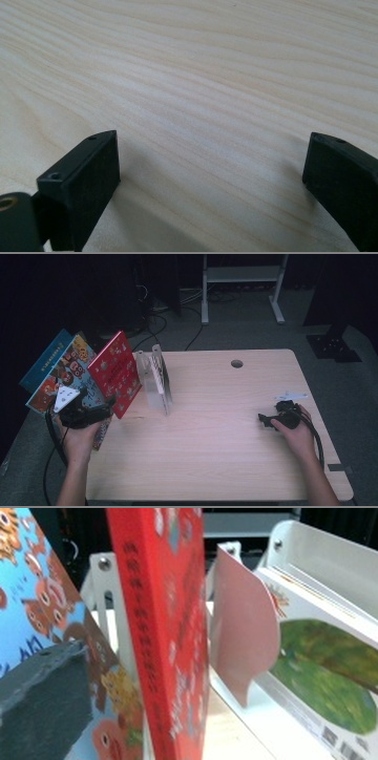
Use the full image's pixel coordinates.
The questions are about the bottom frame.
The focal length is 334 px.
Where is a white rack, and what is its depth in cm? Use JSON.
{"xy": [346, 567], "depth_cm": 26.9}
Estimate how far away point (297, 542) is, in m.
0.308
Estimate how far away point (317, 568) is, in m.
0.296
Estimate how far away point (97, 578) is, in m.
0.254
